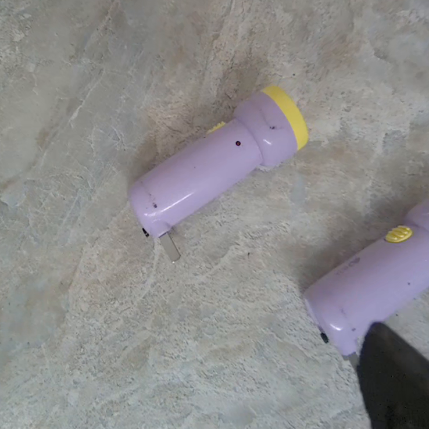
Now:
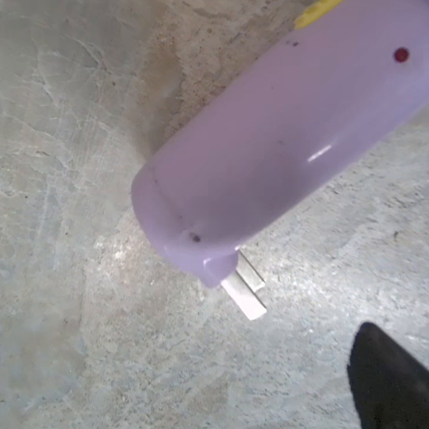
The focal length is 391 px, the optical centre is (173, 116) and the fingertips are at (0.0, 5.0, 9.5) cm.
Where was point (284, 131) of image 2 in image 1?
[196, 164]
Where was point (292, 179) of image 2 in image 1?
[197, 187]
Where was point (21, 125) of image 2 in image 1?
[73, 160]
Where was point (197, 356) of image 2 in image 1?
[135, 321]
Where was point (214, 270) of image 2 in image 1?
[159, 227]
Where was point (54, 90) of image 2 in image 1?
[95, 147]
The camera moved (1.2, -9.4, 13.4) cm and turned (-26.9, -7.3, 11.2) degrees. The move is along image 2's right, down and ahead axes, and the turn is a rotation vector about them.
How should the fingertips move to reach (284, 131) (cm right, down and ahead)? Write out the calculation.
In image 1: (196, 164)
Lens distortion: small
With the camera's turn undone = (196, 164) rotated by (26.9, 7.3, -11.2) degrees = (241, -37)
Parallax in y = -37 - 131 = -168 px
Pixels from centre = -37 - 116 = -153 px
Depth = (focal length * move down - pixels from centre * move ahead) / parallax = (391 * (-9.4) - (-153) * 13.4) / (-168) = (-3675.4 - (-2050.2)) / (-168) = -1625.2 / (-168) = 9.7 cm
Right of the camera = (x - centre x) * depth / focal length = (284 - 173) * 9.7 / 391 = 2.8 cm
Down from the camera = (y - centre y) * depth / focal length = (131 - 116) * 9.7 / 391 = 0.4 cm
Offset = (right, down, depth) - fingertips = (2.8, 0.4, 9.7) - (0.0, 5.0, 9.5) = (2.8, -4.6, 0.2) cm
Would the fingertips close on that exact spot? no
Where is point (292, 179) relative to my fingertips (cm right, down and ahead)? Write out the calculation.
In image 1: (197, 187)
Lens distortion: small
With the camera's turn undone = (197, 187) rotated by (26.9, 7.3, -11.2) degrees = (245, -12)
Parallax in y = -12 - 179 = -191 px
Pixels from centre = -12 - 116 = -128 px
Depth = (focal length * move down - pixels from centre * move ahead) / parallax = (391 * (-9.4) - (-128) * 13.4) / (-191) = (-3675.4 - (-1715.2)) / (-191) = -1960.2 / (-191) = 10.3 cm
Right of the camera = (x - centre x) * depth / focal length = (292 - 173) * 10.3 / 391 = 3.1 cm
Down from the camera = (y - centre y) * depth / focal length = (179 - 116) * 10.3 / 391 = 1.7 cm
Offset = (right, down, depth) - fingertips = (3.1, 1.7, 10.3) - (0.0, 5.0, 9.5) = (3.1, -3.3, 0.8) cm
Would the fingertips close on that exact spot? no
